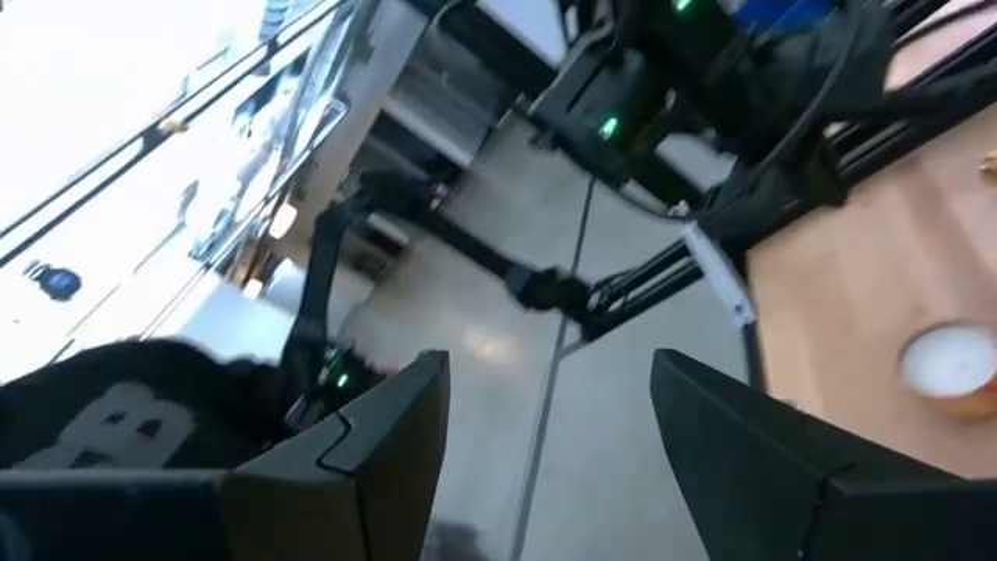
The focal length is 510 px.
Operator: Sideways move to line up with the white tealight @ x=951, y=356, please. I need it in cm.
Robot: For the fingers to line up with the white tealight @ x=951, y=356, the hand should shift 28.6 cm to the right.
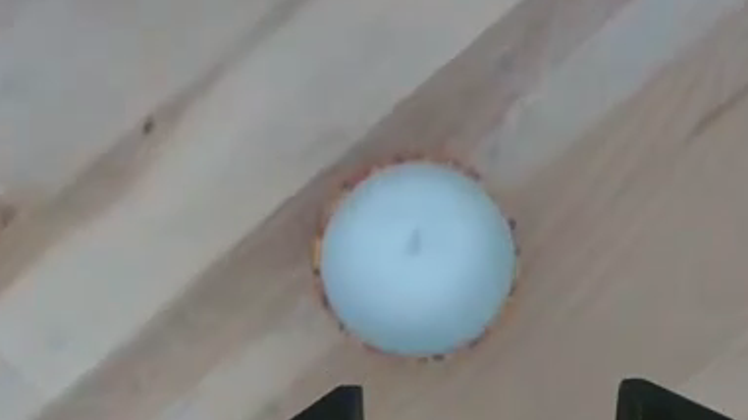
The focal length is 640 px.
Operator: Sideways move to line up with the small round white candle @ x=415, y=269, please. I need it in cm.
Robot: For the fingers to line up with the small round white candle @ x=415, y=269, the hand should shift 1.4 cm to the left.
